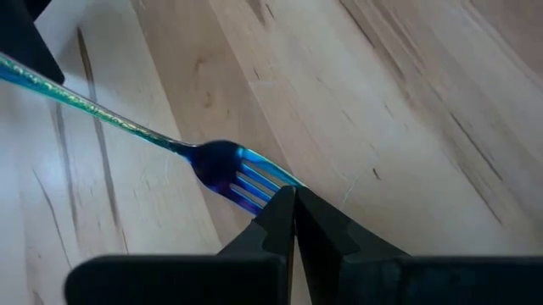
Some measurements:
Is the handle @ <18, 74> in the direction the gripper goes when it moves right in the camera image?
no

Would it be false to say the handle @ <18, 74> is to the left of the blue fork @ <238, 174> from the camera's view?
no

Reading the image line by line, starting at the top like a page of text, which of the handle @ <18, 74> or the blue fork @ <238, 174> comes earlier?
the handle

